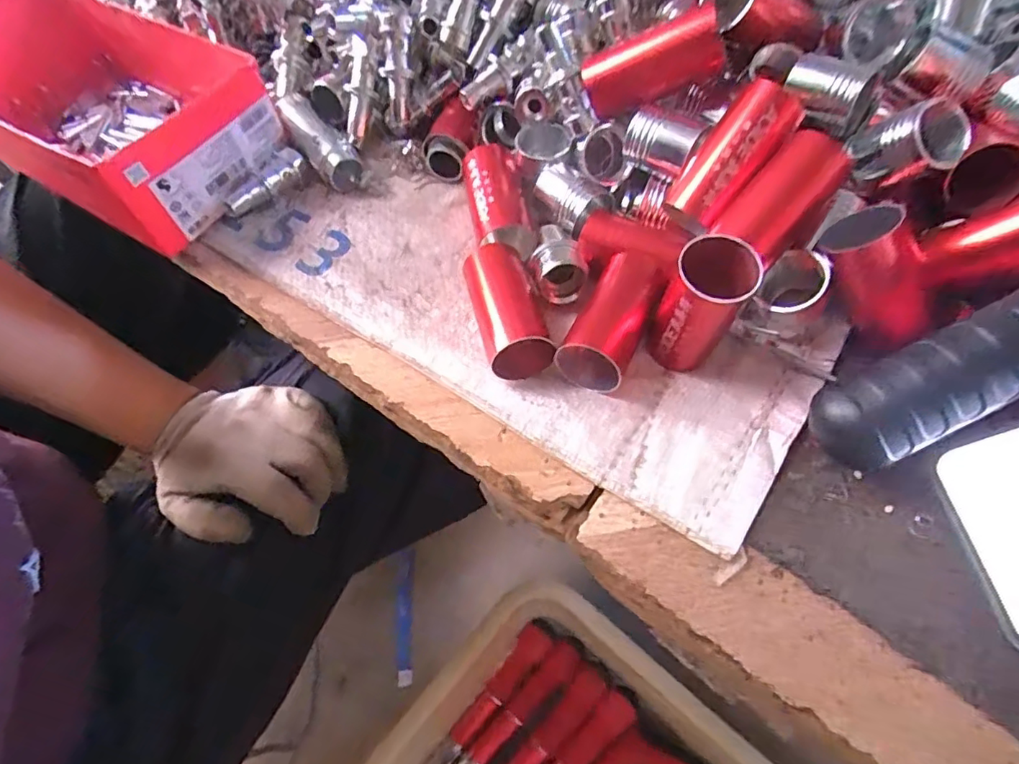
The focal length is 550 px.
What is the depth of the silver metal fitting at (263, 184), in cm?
31.3
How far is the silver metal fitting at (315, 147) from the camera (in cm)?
32.7
